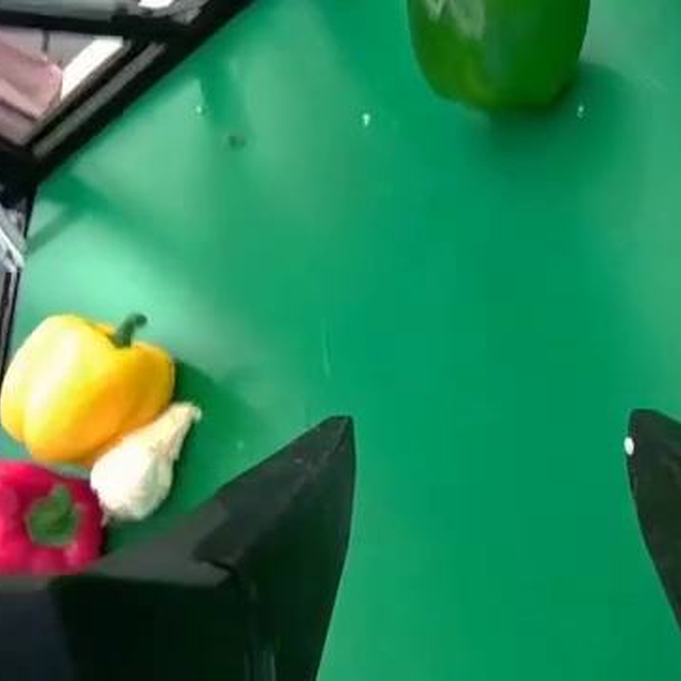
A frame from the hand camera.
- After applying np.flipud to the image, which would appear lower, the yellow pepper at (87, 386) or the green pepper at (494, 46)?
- The green pepper.
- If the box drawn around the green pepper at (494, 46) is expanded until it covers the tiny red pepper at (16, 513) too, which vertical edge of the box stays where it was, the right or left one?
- Right.
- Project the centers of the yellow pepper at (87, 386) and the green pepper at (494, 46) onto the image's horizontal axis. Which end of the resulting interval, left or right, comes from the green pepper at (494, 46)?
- Right.
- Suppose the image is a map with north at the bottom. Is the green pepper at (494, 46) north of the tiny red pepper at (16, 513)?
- No.
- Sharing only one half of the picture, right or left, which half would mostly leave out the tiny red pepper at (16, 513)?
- Right.
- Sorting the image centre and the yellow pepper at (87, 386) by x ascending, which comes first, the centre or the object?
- The object.
